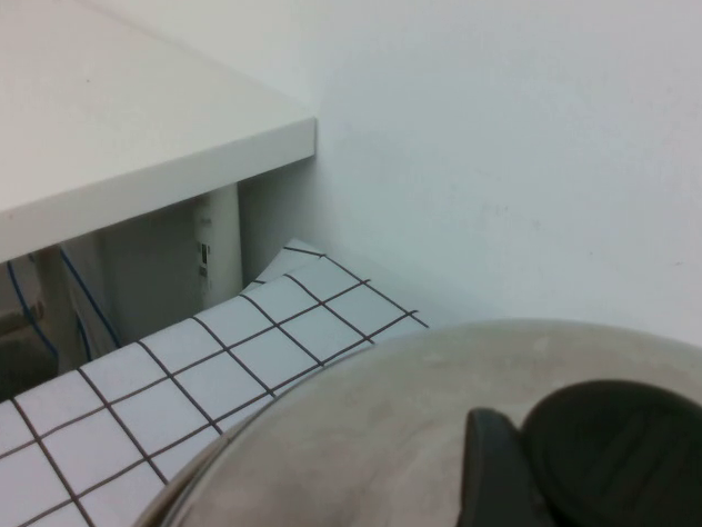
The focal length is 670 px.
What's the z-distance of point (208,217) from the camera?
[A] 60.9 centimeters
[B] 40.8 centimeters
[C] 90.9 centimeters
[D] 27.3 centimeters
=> A
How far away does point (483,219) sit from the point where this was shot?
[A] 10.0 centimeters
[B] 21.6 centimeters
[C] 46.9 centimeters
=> C
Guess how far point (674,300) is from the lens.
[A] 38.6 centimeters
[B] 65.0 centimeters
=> A
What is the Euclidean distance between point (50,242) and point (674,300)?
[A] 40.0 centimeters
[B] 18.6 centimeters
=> A
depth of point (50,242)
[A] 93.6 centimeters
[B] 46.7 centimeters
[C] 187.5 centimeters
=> B
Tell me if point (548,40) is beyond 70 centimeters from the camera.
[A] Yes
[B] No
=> B
